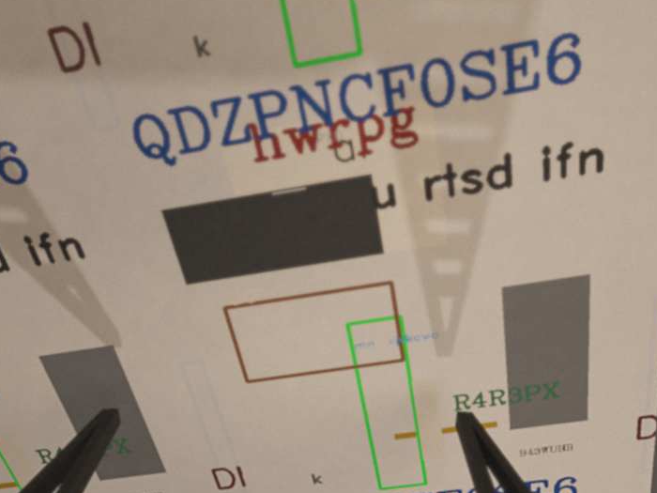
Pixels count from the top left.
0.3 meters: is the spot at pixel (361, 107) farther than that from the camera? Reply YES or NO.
NO
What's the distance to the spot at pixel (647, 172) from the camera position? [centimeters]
11.2
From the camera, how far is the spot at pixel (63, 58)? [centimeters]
10.6
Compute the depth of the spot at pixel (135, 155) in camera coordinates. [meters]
0.114
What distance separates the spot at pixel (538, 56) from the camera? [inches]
4.1
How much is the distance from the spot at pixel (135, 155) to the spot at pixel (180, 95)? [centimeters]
1.7
